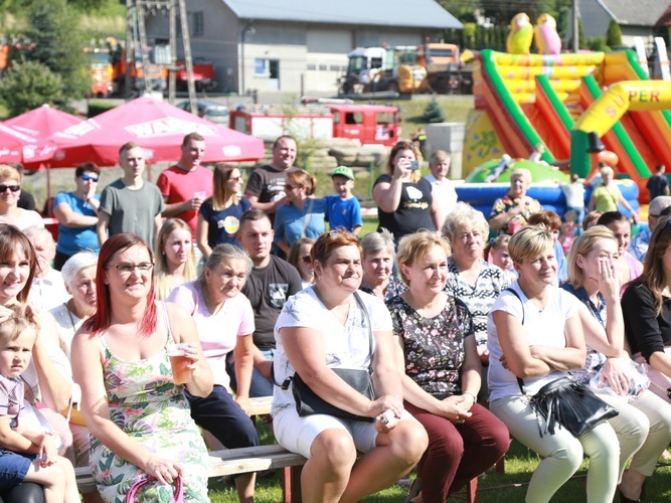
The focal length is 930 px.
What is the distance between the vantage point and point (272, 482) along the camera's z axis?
16.8 feet

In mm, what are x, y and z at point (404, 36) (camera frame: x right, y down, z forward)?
(3843, -11896, 51355)

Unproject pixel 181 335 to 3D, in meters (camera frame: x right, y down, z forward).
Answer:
(-0.64, 0.35, 3.84)

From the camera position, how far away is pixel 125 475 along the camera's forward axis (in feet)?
11.8

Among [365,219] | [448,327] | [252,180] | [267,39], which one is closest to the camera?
[448,327]

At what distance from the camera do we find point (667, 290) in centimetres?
492

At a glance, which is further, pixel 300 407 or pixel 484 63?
pixel 484 63

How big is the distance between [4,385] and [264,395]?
7.17ft

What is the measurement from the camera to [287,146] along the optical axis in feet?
24.9

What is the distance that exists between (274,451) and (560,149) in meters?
16.3

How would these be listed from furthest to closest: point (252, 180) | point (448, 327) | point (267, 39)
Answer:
point (267, 39), point (252, 180), point (448, 327)

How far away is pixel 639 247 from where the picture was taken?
7185 mm

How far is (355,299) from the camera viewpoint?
4.26m

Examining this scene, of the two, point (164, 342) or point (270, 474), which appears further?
point (270, 474)

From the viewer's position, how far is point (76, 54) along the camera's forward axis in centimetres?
3820

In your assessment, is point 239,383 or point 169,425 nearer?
point 169,425

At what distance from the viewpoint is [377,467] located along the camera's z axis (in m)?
3.90

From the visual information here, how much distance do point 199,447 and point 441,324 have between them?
135 cm

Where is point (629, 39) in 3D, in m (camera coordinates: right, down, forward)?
(18.05, -13.02, 57.13)

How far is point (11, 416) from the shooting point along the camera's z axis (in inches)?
136

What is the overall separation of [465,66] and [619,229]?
3988 centimetres

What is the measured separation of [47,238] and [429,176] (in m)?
4.46

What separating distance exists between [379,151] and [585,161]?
1180 centimetres
